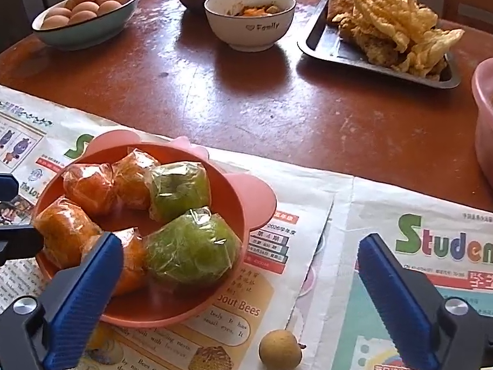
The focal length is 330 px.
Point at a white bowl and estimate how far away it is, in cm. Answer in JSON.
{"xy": [251, 34], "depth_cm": 36.6}
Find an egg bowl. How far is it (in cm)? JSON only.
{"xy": [71, 37], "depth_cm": 41.3}
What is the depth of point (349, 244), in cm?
20.8
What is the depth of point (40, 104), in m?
0.34
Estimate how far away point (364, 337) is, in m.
0.16
